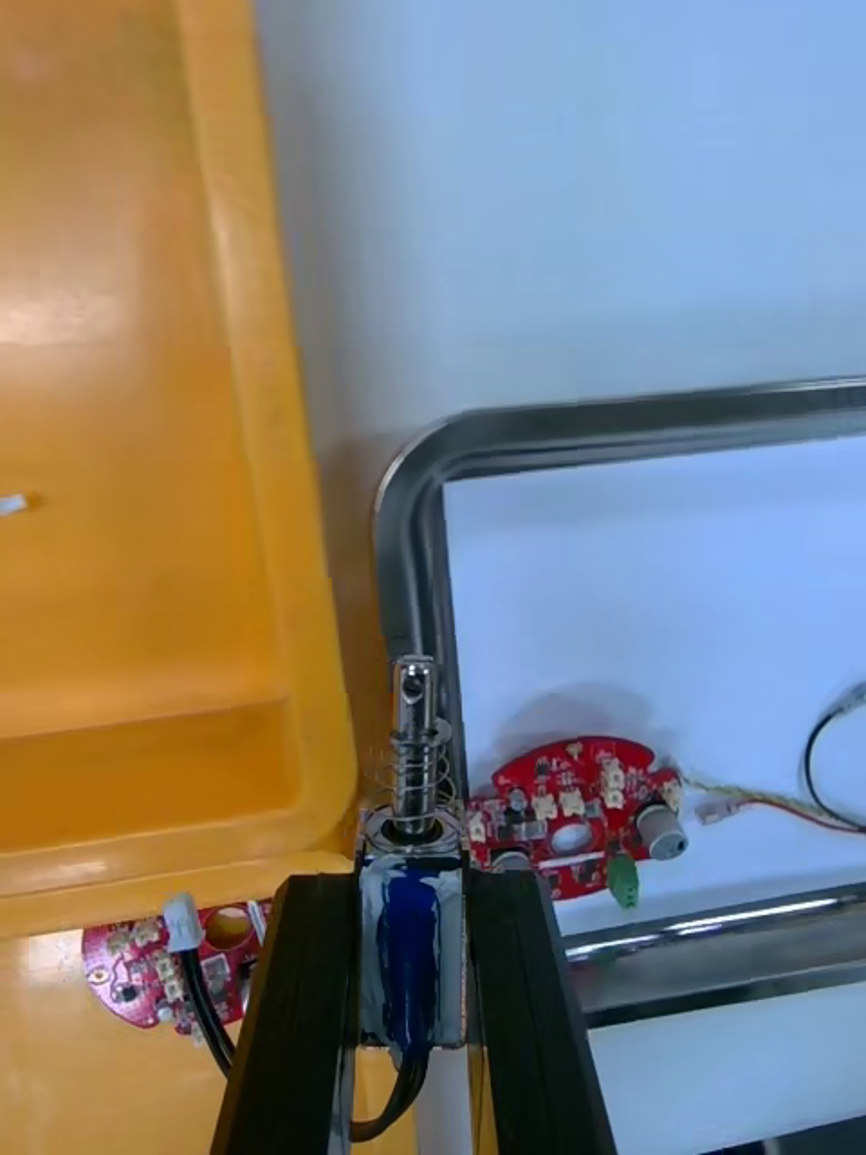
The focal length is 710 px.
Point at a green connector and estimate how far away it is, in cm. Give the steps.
Location: (623, 885)
Endpoints: (622, 852), (622, 906)
Size in the image = 906 − 852 = 54 px
Real size ≈ 2.2 cm
Distance from the camera = focal length × real size / size in the image = 710 × 2.2 / 54 = 28.9 cm
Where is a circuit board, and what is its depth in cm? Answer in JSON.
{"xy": [569, 813], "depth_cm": 27.8}
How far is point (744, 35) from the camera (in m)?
0.23
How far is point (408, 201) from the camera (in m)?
0.23
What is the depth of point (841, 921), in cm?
31.6
